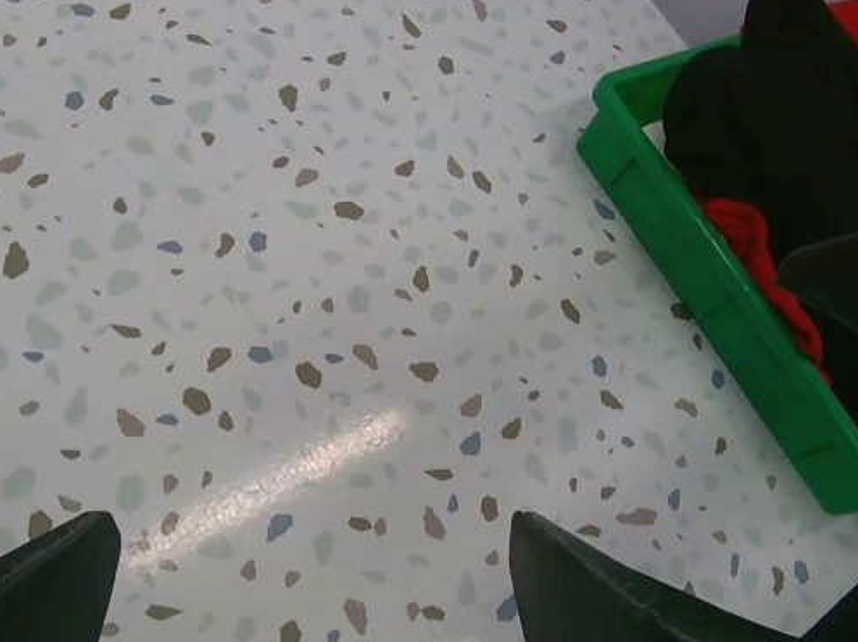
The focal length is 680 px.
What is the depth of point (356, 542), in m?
0.39
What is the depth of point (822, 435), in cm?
45.1
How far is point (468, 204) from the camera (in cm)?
49.6
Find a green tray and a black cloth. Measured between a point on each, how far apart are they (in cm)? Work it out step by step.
Green tray: pixel (841, 459), depth ≈ 44.7 cm
Black cloth: pixel (775, 119), depth ≈ 42.7 cm
Offset in the image plane ≈ 22.7 cm
Depth offset = 44.7 - 42.7 = 2.0 cm
Straight-line distance = √(offset in the image plane² + depth offset²) = √(22.7² + 2.0²) = 22.8 cm
